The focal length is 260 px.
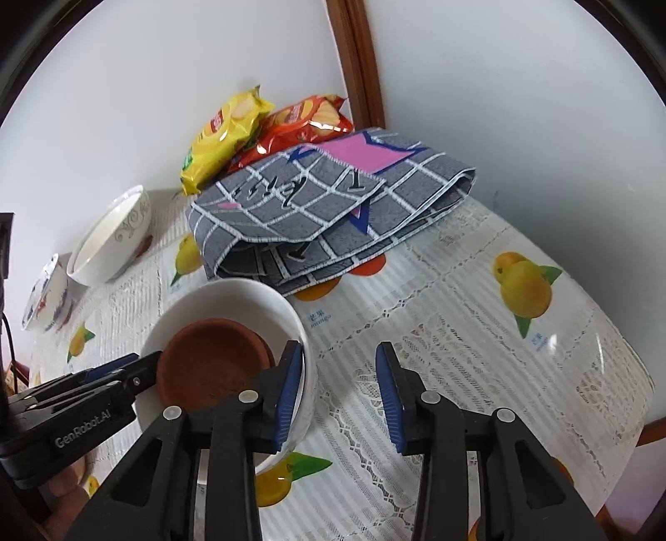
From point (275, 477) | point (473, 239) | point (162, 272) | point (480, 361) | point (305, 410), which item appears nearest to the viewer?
point (305, 410)

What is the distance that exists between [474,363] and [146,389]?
21.3 centimetres

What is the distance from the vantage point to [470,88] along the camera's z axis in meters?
0.248

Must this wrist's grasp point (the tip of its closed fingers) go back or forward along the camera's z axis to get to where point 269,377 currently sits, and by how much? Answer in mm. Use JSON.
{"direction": "back", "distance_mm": 41}

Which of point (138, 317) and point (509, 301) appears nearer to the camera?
point (509, 301)

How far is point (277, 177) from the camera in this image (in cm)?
24.9

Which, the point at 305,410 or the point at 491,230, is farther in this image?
the point at 491,230

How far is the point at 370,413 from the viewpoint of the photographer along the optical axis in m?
0.144

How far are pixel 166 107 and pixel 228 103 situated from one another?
0.137 metres

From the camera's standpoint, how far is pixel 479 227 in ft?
0.701

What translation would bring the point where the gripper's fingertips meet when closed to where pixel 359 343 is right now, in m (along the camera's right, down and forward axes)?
(0.014, 0.005, 0.043)

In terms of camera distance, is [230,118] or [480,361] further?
[230,118]

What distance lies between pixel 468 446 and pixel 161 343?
178 mm

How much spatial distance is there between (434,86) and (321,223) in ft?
1.076

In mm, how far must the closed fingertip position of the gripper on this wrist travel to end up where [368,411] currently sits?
48

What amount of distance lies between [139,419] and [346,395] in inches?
5.25

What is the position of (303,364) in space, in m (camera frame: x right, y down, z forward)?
(-0.016, 0.036, 0.111)

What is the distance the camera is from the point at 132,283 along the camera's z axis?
0.263 meters

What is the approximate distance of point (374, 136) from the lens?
0.873 feet

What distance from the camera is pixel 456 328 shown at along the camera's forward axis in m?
0.165

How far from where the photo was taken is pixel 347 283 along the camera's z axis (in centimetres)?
20.3

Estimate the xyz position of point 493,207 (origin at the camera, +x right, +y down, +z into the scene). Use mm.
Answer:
(252, -125, 350)

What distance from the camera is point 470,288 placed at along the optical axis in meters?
0.181

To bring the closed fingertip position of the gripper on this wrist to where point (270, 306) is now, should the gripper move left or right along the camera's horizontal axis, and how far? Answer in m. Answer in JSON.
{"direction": "left", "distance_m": 0.041}

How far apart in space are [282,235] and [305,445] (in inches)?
5.93

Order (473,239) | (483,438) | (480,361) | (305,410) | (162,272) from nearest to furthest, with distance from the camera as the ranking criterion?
(483,438) < (305,410) < (480,361) < (473,239) < (162,272)

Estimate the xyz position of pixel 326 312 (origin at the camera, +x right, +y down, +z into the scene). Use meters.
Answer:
(-0.009, 0.022, 0.192)
